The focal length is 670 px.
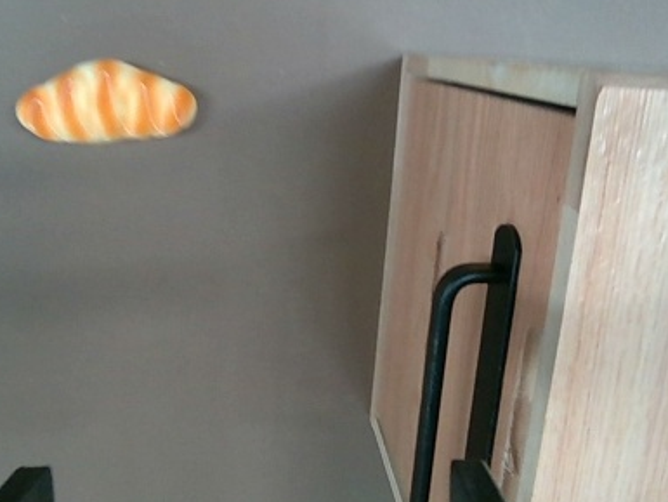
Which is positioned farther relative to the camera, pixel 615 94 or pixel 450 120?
pixel 450 120

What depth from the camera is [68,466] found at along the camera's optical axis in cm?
62.4

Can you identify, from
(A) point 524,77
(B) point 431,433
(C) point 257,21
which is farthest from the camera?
(C) point 257,21

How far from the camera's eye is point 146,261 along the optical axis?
57.7cm

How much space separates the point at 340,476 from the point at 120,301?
272 millimetres

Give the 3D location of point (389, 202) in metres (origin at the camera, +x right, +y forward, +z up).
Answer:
(0.047, 0.588, 0.043)

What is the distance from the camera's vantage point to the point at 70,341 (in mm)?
589

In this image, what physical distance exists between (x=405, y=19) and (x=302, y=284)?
240mm

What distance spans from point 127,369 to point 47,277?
10.9cm

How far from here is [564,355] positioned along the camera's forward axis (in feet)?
0.892

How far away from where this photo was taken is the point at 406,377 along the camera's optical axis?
1.719 ft

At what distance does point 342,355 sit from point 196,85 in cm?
27.3

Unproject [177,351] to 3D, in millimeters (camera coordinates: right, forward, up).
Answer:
(-141, 604, -91)

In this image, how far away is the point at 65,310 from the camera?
58.0 cm

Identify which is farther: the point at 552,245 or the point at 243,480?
the point at 243,480

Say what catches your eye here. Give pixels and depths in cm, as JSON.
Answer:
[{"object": "top drawer", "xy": [474, 322], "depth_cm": 38.6}]

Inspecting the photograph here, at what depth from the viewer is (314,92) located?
55.5cm

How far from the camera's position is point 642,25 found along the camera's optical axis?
0.573 metres
